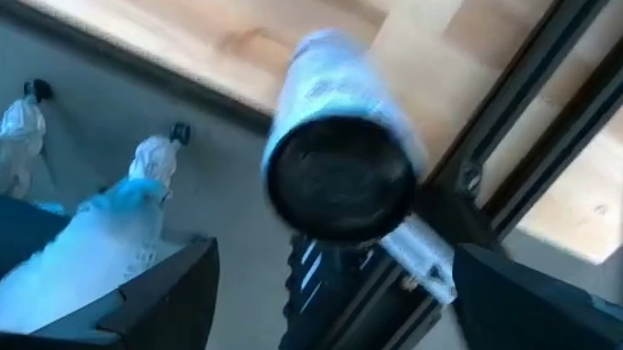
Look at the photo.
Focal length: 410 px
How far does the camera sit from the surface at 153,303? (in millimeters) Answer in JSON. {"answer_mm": 66}
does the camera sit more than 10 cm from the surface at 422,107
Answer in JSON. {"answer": true}
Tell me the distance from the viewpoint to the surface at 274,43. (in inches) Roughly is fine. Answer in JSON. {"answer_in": 11}
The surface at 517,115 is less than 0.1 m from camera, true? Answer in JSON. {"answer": false}
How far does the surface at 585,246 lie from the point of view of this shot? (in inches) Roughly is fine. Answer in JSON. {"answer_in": 14}
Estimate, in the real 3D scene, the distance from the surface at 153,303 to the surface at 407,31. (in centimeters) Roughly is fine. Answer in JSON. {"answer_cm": 25}
